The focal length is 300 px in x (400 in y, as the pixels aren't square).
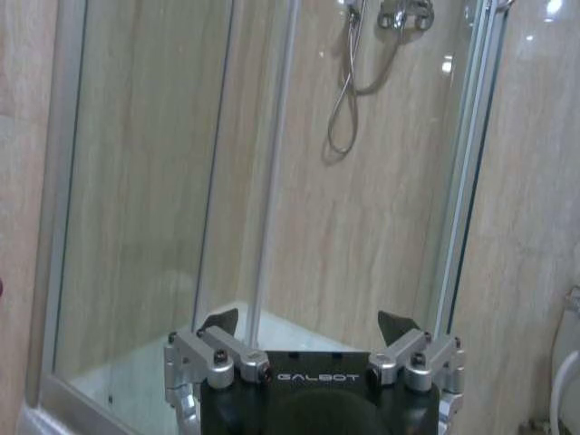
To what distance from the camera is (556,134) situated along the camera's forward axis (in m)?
0.98

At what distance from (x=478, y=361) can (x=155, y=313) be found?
1.07 meters

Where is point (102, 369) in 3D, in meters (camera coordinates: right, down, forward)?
(-0.447, 0.260, 0.687)

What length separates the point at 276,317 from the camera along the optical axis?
127.4 centimetres

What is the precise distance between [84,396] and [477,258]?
1.17 meters

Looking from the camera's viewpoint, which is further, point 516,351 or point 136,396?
point 516,351

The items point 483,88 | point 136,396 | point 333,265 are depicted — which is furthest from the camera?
point 333,265

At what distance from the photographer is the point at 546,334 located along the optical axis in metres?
0.98

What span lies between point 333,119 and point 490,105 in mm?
578

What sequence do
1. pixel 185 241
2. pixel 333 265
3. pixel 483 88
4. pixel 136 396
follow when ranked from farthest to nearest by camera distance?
1. pixel 333 265
2. pixel 185 241
3. pixel 483 88
4. pixel 136 396

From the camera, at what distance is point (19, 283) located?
562mm

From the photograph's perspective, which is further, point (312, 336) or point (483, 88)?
point (312, 336)

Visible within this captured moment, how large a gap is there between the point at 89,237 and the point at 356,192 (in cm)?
87.6

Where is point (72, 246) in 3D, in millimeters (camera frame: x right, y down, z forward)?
(-455, 40, 605)

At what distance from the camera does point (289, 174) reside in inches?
49.42

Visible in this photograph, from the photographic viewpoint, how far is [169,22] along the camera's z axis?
2.558 ft

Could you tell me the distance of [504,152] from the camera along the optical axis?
3.363 ft

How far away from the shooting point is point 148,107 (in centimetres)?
74.4

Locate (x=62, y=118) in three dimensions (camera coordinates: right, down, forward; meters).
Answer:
(-0.461, -0.151, 0.588)

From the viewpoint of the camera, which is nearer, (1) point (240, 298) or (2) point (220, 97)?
(2) point (220, 97)

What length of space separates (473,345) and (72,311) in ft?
3.90

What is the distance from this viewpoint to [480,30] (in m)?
0.72

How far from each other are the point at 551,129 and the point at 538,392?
2.149 feet
